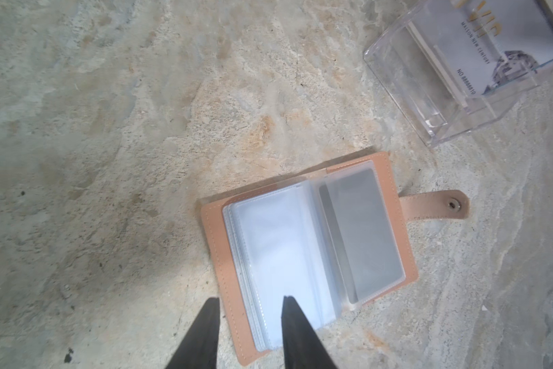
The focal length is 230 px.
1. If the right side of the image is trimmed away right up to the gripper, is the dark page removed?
Yes.
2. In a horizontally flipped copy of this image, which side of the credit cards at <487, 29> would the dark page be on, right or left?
Right.
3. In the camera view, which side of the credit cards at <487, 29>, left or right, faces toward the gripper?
Left.
